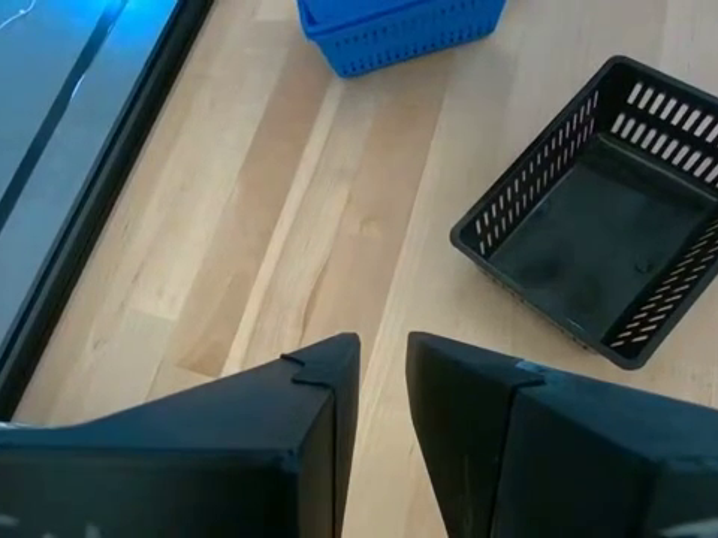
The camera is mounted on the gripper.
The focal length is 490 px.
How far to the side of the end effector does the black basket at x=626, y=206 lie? 16.8 centimeters to the right
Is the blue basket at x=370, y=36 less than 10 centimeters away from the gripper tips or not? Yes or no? no
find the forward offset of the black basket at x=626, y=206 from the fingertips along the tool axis 20.1 centimeters
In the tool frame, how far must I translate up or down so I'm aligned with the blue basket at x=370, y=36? 9.7 centimeters up
